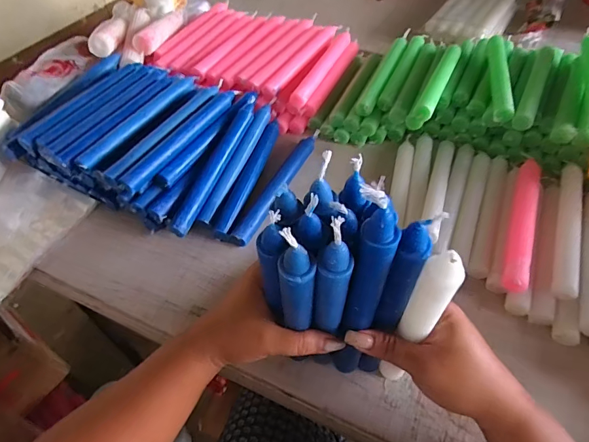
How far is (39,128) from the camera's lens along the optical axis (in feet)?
1.682

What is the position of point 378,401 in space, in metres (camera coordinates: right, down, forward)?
(0.077, 0.165, 0.371)

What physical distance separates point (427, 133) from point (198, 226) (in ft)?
1.150

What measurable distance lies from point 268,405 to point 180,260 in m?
0.228

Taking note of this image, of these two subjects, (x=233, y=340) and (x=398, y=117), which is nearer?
(x=233, y=340)

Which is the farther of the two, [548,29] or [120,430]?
[548,29]

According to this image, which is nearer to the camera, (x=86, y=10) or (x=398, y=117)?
(x=398, y=117)

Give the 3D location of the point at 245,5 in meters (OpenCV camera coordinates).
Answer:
(-0.111, -0.489, 0.921)

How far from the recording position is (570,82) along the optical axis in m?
0.547

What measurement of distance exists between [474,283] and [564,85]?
34.5 centimetres

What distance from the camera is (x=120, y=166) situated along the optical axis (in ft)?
1.510

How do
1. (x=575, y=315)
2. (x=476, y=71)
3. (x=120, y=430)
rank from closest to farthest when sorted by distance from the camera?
(x=120, y=430) < (x=575, y=315) < (x=476, y=71)

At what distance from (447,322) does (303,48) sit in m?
0.521

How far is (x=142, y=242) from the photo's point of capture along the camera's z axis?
489 millimetres

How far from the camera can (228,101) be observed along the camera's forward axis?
1.813 feet

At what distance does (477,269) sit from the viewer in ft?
1.420

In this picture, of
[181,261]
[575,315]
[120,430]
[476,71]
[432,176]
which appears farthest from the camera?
[476,71]

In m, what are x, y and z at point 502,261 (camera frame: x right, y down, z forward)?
(0.222, 0.043, 0.434)

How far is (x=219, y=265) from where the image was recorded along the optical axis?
46.9cm

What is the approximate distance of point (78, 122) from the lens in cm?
51.8

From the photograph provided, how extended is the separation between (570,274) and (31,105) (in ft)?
2.322

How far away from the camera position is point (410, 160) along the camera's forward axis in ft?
1.787

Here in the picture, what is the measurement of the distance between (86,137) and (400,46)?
1.608 ft
